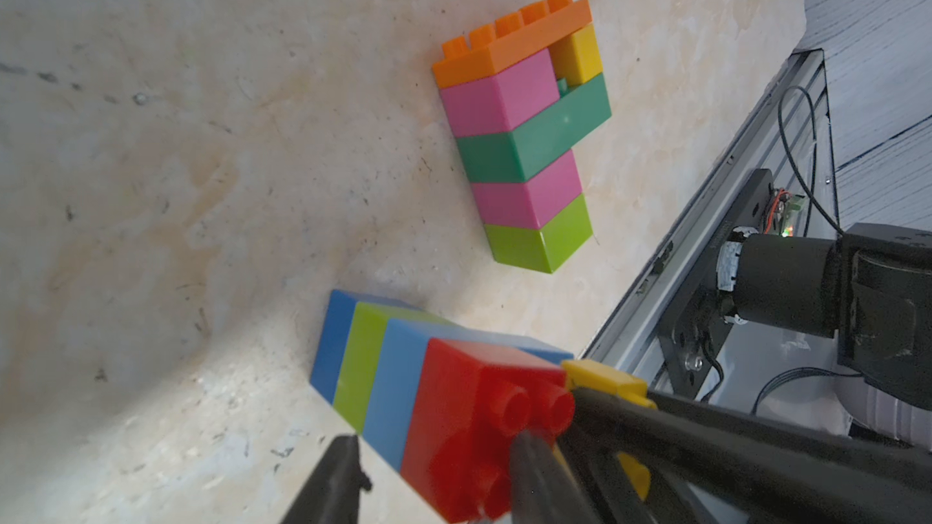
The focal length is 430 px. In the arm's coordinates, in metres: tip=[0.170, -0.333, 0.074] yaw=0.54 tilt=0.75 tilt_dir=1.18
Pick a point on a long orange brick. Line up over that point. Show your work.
Long orange brick: pixel (500, 44)
Spot straight below the gripper: (423, 449)
Error right in the image ~ 0.052 m
Error up in the image ~ 0.096 m
Image right, in the arm's axes = (cos(yaw), sin(yaw)) = (cos(0.54), sin(0.54)) = (0.858, 0.514)
Image up, in the arm's axes = (-sin(yaw), cos(yaw)) = (-0.514, 0.858)
Move = error right * image right + error up * image up = 0.052 * (0.858, 0.514) + 0.096 * (-0.514, 0.858) = (-0.005, 0.109) m
Target = tip + move = (0.170, -0.333) + (-0.005, 0.109) = (0.165, -0.224) m
Length of the move = sqrt((-0.005)**2 + 0.109**2) = 0.109 m
Lined up before the move (within 0.02 m)? 0.109 >= 0.02, so no
